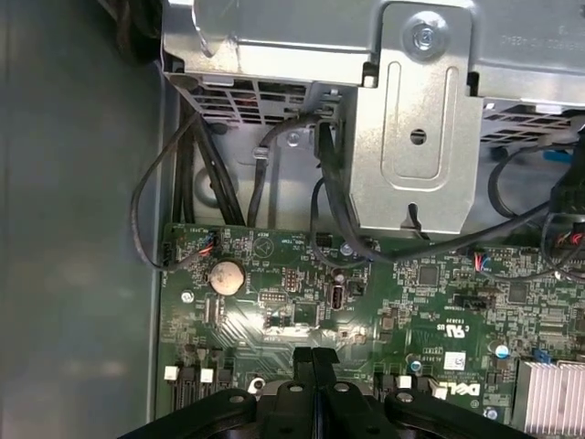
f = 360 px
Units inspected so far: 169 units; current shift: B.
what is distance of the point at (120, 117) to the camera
roughly 16 cm

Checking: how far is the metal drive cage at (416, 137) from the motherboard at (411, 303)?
roughly 12 cm

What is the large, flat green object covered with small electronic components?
It is a circuit board.

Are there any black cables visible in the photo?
Yes, there are.

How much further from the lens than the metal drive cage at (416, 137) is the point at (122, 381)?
roughly 4 cm

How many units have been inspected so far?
169 units

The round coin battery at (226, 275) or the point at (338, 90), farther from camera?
the round coin battery at (226, 275)

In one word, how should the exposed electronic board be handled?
Gently

